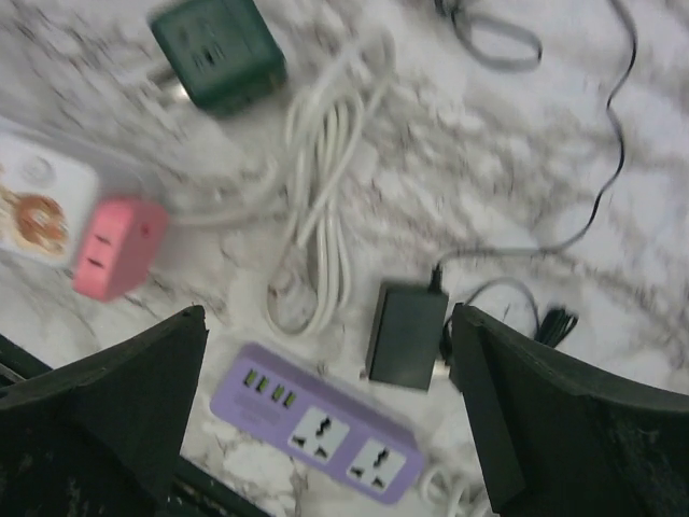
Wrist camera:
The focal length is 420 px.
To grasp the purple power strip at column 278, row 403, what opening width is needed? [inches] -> About 2.2 in.
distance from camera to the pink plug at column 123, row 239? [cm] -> Approximately 21.8 cm.
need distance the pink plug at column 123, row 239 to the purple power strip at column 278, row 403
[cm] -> I'd say 15.1 cm.
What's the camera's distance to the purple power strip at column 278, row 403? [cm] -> It's 29.4 cm away.
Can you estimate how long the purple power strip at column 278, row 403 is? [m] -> 0.159 m.
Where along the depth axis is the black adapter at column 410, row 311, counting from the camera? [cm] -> About 29.1 cm.
